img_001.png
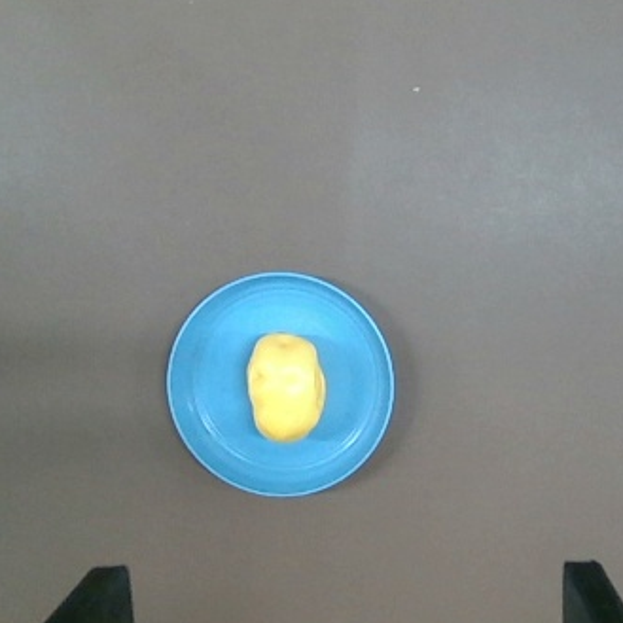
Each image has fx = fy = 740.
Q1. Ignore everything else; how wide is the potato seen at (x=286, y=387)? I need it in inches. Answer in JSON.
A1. {"result_in": 2.5}

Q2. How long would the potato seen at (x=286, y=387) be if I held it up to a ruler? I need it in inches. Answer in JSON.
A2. {"result_in": 3.6}

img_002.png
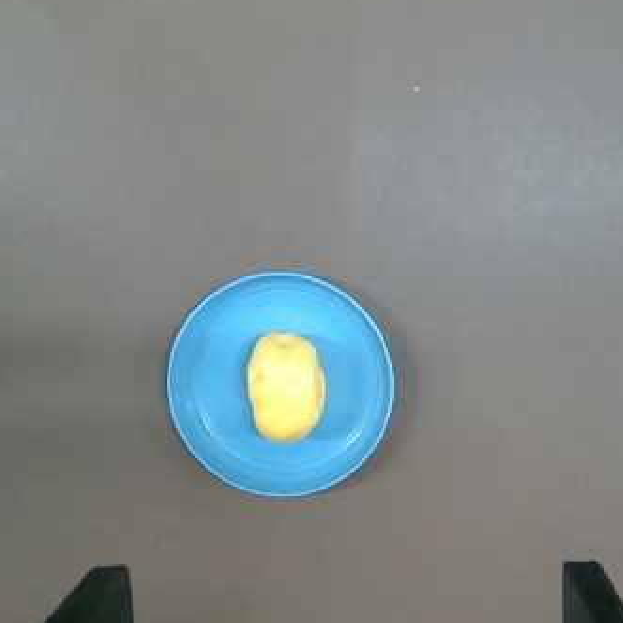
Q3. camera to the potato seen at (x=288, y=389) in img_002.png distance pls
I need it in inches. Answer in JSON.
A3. {"result_in": 23.9}

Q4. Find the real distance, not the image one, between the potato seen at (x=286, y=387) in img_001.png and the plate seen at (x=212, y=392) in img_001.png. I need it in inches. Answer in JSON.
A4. {"result_in": 3.5}

